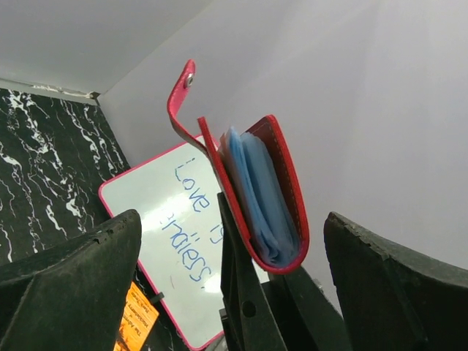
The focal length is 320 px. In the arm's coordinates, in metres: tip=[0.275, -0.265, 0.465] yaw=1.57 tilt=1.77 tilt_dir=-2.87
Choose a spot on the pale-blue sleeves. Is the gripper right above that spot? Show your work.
Pale-blue sleeves: pixel (261, 192)
Where the gripper would land: (231, 216)
Offset right in the picture ~ -0.003 m
Offset up in the picture ~ -0.001 m
Picture right, in the arm's axes = (cos(yaw), sin(yaw)) = (cos(1.57), sin(1.57)) = (0.001, 1.000)
Picture up, in the arm's axes = (-sin(yaw), cos(yaw)) = (-1.000, 0.001)
Move = offset right * picture right + offset up * picture up = -0.003 * (0.001, 1.000) + (-0.001) * (-1.000, 0.001) = (0.001, -0.003) m
Goal = tip + move = (0.275, -0.265) + (0.001, -0.003) = (0.276, -0.268) m
Length of the move = sqrt(0.001**2 + (-0.003)**2) = 0.003 m
Lined up (within 0.02 m)? 0.003 < 0.02, so yes
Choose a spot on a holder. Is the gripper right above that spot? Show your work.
Holder: pixel (288, 183)
Where the gripper would land: (231, 216)
Offset right in the picture ~ 0.000 m
Offset up in the picture ~ -0.001 m
Picture right, in the arm's axes = (cos(yaw), sin(yaw)) = (cos(1.57), sin(1.57)) = (0.001, 1.000)
Picture up, in the arm's axes = (-sin(yaw), cos(yaw)) = (-1.000, 0.001)
Move = offset right * picture right + offset up * picture up = 0.000 * (0.001, 1.000) + (-0.001) * (-1.000, 0.001) = (0.001, 0.000) m
Goal = tip + move = (0.275, -0.265) + (0.001, 0.000) = (0.276, -0.265) m
Length of the move = sqrt(0.001**2 + 0.000**2) = 0.001 m
Lined up (within 0.02 m)? 0.001 < 0.02, so yes
